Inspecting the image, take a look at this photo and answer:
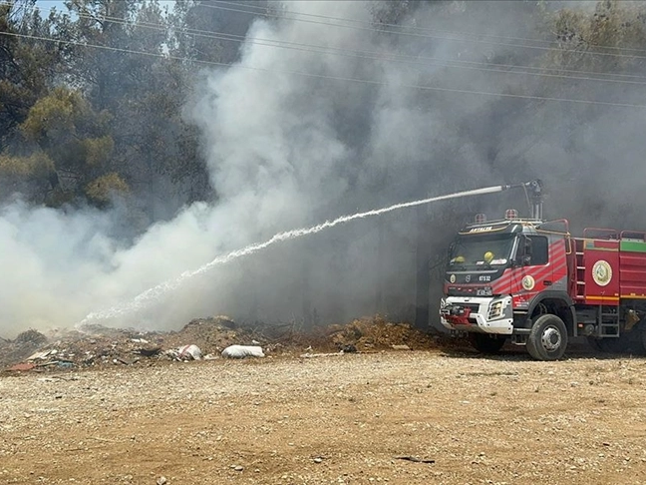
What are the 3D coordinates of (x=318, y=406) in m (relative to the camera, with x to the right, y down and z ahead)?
(-0.05, 1.95, 7.84)

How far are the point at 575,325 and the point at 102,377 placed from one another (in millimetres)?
8909

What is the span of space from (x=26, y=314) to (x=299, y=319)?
6.34m

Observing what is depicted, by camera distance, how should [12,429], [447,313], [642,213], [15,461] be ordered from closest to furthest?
[15,461] → [12,429] → [447,313] → [642,213]

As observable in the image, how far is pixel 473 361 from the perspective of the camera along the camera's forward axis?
1236cm

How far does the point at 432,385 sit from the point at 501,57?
1328cm

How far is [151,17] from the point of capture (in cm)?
2154

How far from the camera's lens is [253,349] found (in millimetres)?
12866

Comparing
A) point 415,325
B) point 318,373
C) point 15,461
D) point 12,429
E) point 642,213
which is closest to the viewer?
point 15,461

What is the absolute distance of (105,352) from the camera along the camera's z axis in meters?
11.9

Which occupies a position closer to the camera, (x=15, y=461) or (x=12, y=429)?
(x=15, y=461)

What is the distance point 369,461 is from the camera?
566cm

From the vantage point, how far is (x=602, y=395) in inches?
351

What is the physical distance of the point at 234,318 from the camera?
52.1 ft

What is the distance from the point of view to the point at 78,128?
18.5 m

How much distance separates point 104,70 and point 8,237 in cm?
695

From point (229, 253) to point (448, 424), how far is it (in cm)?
961

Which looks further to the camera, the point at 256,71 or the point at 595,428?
the point at 256,71

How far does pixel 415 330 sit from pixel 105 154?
976 centimetres

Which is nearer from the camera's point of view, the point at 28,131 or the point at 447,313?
the point at 447,313

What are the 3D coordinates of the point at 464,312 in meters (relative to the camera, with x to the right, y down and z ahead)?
(2.71, 1.35, 12.62)

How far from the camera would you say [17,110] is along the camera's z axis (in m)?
18.9

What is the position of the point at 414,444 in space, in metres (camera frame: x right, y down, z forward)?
(0.86, 1.90, 6.20)
